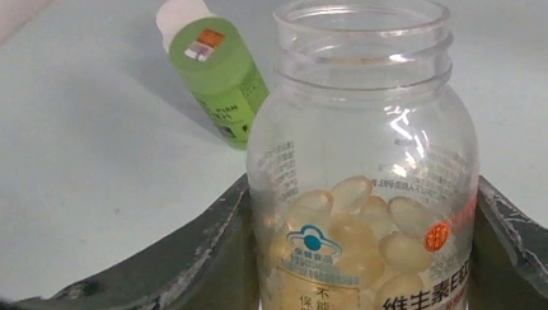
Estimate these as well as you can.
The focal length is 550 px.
> How much larger is the depth of pixel x=70, y=238 than that of pixel x=350, y=103? Roughly is fine. Reply in plain English.
About 371 mm further away.
> What is the depth value of pixel x=438, y=112? Roughly is fine. Reply in plain English.
Roughly 100 mm from the viewpoint.
> Pixel x=355, y=289: more than 70 mm from the lens or not? True or false?
true
> Give me the depth of pixel x=458, y=210. Roughly is fine. Reply in plain English.
101 mm, roughly.
> So how far is pixel x=70, y=238 from pixel x=458, y=210? Roughly is fine. Reply in plain English.
Best guess: 415 mm.
> Give me the range from the camera to pixel x=239, y=252. Roughly is fine. Reply in plain English.
112 mm or so.
> How far away from the viewer does pixel x=226, y=155 sit? Roughly is fine. Reply in plain English.
462 mm from the camera.
> how far pixel x=239, y=252 from pixel x=226, y=155
Roughly is fine. Reply in plain English.
That's roughly 352 mm.
